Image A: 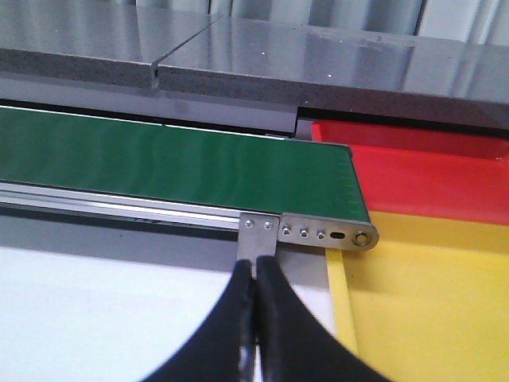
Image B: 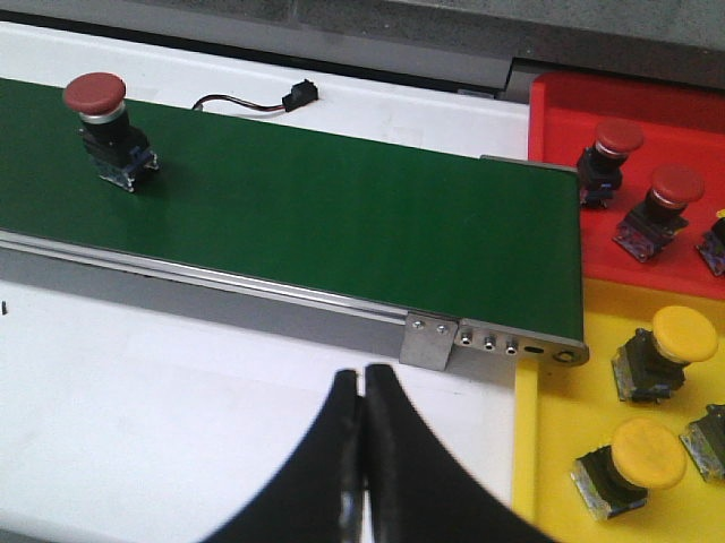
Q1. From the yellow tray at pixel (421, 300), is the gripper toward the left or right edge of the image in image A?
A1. left

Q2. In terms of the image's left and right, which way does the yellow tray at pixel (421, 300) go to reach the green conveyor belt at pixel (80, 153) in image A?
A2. left

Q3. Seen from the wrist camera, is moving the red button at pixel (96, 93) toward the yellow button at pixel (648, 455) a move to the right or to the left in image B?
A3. right

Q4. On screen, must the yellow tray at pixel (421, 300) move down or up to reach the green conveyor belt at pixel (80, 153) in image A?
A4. up

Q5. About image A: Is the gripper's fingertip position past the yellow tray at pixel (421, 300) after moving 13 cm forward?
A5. No

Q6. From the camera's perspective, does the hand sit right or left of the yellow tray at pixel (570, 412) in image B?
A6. left

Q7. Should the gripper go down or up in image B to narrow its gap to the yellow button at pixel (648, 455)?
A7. down

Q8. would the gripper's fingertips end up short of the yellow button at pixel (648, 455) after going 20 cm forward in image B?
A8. No

